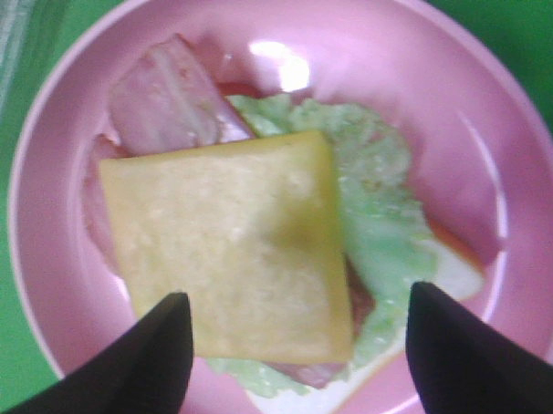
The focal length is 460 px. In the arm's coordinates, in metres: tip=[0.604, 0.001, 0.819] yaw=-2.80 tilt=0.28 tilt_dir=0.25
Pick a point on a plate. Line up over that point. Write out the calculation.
Plate: at (487, 177)
Spot straight below the gripper: (321, 257)
Offset right in the picture ≈ 0.052 m
Offset up in the picture ≈ 0.026 m
Picture right, in the arm's axes = (cos(yaw), sin(yaw)) = (cos(-2.80), sin(-2.80)) = (-0.942, -0.335)
Picture up, in the arm's axes = (-sin(yaw), cos(yaw)) = (0.335, -0.942)
Move = offset right · picture right + offset up · picture up = 0.052 · (-0.942, -0.335) + 0.026 · (0.335, -0.942) = (-0.040, -0.042) m
New position = tip + move = (0.604, 0.001) + (-0.040, -0.042) = (0.564, -0.041) m
Distance to move = √((-0.040)² + (-0.042)²) = 0.058 m
Already lined up (within 0.02 m)? 0.058 ≥ 0.02, so no
